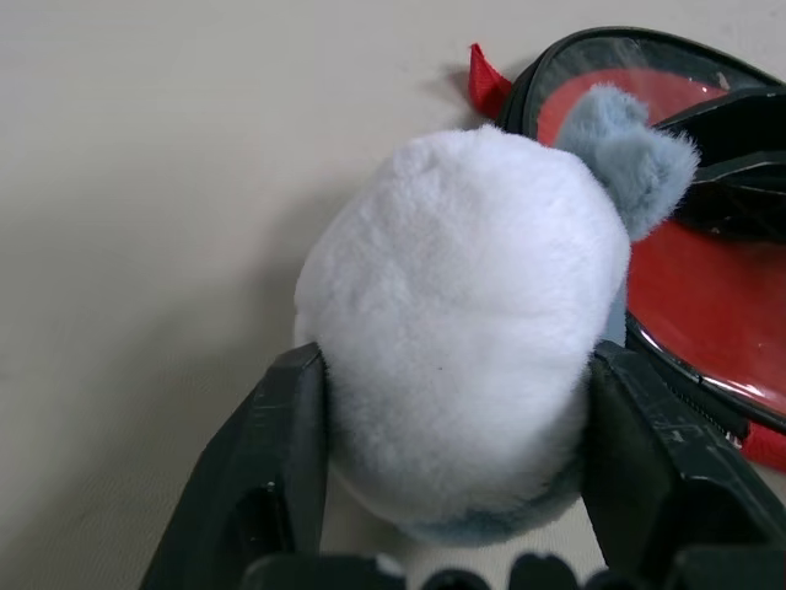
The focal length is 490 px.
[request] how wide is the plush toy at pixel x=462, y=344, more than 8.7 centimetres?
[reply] no
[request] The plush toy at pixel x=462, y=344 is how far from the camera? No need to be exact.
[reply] roughly 0.08 metres
